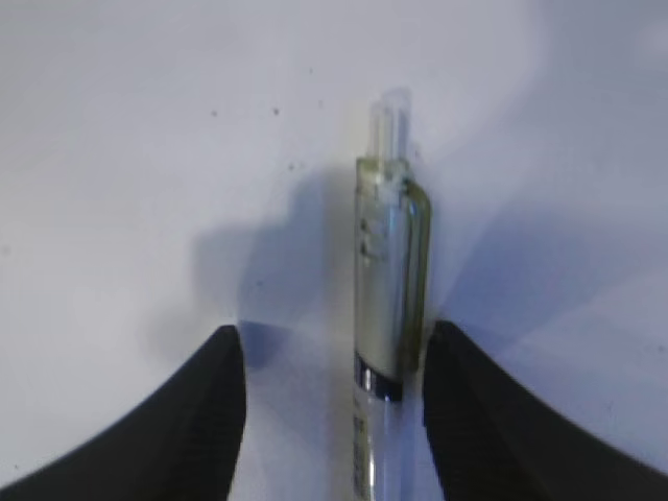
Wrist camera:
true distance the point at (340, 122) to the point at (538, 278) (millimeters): 55
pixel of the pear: not in this picture
